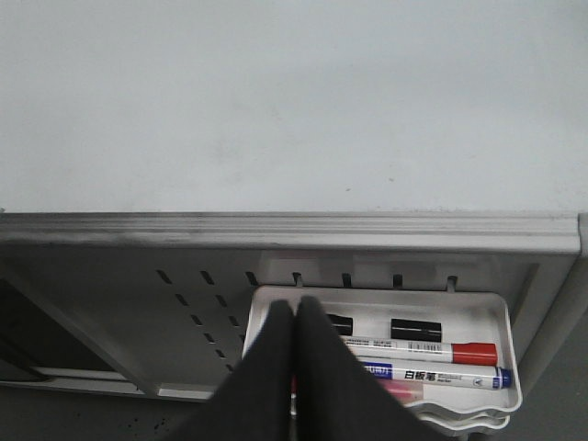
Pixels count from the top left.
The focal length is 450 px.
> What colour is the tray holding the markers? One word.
White
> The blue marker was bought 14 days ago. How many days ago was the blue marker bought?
The blue marker was bought 14 days ago.
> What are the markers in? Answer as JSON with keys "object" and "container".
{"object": "markers", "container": "tray"}
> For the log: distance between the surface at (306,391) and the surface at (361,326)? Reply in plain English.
The estimated distance from the surface at (361,326) to the surface at (306,391) is 0.301 m.
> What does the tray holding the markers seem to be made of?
It seems to be made of plastic.
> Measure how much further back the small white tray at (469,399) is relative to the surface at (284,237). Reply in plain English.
Measured from the camera, the small white tray at (469,399) sits behind the surface at (284,237) by 0.089 m.
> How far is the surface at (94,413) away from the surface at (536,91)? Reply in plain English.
In the real scene, the surface at (94,413) and the surface at (536,91) are separated by 0.900 m, point to point.
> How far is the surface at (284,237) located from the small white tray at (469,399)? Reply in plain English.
Measured in 3D, the distance from the surface at (284,237) to the small white tray at (469,399) is 0.200 m.
